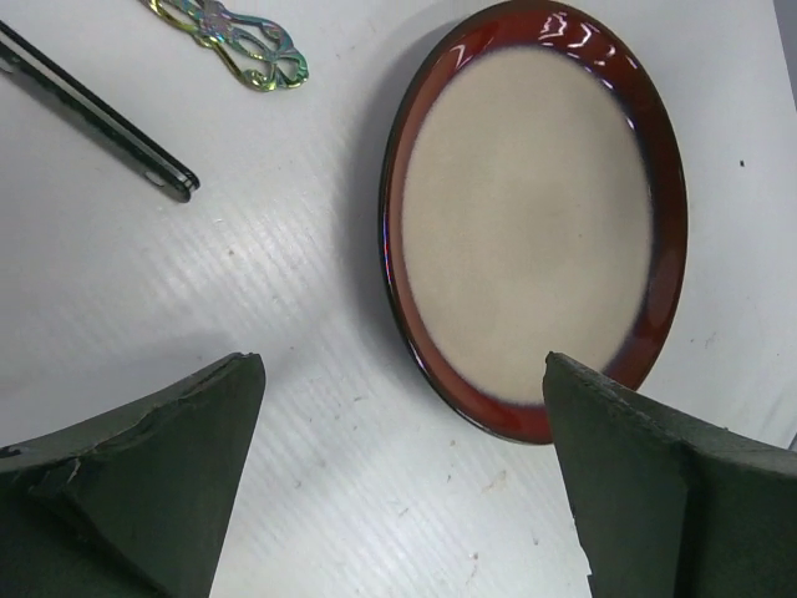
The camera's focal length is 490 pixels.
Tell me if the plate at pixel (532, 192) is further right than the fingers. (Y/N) Y
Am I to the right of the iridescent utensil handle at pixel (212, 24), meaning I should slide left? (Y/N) Y
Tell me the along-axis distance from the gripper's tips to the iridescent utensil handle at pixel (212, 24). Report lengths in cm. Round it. around 9 centimetres
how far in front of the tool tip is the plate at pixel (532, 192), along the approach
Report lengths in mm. around 119 millimetres
